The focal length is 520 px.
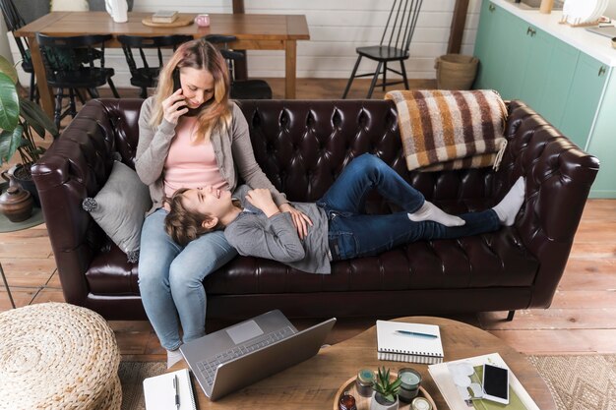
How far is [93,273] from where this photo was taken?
195 cm

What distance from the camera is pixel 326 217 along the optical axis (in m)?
2.11

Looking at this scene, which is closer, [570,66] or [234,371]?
[234,371]

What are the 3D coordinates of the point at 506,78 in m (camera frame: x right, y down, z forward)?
(1.59, -1.02, 4.21)

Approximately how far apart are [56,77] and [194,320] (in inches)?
101

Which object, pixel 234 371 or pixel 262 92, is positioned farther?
pixel 262 92

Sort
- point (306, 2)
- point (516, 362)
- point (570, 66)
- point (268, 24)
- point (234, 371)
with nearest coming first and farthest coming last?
point (234, 371), point (516, 362), point (570, 66), point (268, 24), point (306, 2)

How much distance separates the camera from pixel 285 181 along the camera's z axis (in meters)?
2.43

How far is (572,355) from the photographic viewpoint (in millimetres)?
2131

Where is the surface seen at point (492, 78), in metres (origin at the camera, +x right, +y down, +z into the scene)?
(1.58, -1.09, 4.48)

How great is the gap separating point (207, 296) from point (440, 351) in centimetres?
88

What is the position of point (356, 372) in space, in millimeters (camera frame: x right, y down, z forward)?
(140, 482, 1513)

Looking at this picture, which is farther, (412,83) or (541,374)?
(412,83)

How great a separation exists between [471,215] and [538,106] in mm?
1888

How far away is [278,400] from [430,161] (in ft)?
4.39

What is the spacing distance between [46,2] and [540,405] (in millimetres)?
4888

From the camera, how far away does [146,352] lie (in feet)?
6.89

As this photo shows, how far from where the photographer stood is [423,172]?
242cm

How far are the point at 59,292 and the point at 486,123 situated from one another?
6.84 ft

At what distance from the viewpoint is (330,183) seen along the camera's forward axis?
7.97 ft

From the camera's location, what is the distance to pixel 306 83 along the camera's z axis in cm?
509

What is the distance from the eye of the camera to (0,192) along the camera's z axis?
314cm

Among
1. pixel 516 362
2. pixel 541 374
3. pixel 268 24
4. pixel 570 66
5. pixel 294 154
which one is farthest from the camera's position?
pixel 268 24
